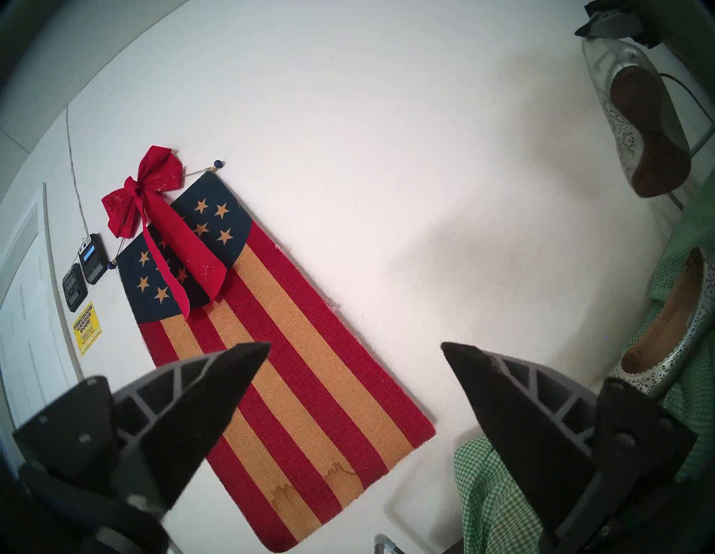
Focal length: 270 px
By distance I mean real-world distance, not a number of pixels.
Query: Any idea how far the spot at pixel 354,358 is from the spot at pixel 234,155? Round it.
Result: 54cm.
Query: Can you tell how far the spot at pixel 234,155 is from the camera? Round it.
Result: 62cm.
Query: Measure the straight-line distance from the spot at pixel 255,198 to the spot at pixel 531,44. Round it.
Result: 86cm.
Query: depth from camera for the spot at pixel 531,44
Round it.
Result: 61cm.
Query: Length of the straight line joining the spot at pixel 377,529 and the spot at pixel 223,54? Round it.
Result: 129cm.
